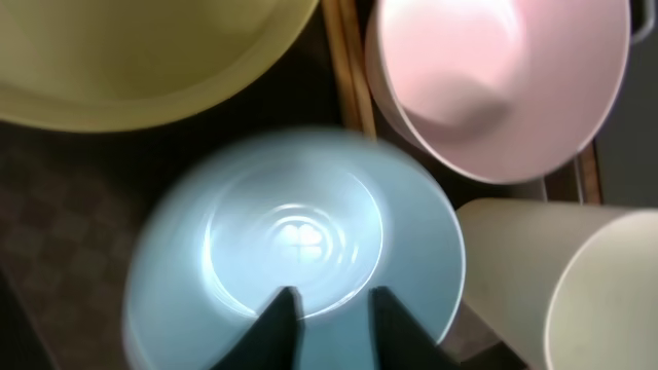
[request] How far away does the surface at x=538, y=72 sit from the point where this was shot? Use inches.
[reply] 6.7 in
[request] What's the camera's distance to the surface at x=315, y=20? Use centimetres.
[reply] 15.7 cm
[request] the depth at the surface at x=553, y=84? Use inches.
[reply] 6.4 in
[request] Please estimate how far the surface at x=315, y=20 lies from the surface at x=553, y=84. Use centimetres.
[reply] 12.1 cm
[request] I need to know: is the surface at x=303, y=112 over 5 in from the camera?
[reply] Yep
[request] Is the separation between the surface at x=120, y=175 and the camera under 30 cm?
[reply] Yep
